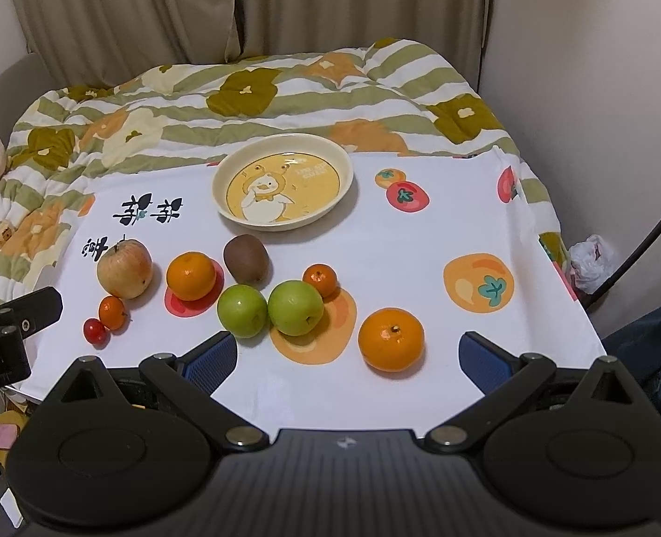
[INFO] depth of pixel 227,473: 4.7cm
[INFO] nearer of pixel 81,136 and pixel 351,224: pixel 351,224
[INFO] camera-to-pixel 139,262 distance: 36.0cm
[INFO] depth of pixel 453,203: 45.6cm
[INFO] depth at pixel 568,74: 71.3cm
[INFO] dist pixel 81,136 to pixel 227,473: 139.9cm
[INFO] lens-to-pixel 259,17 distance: 109.7cm
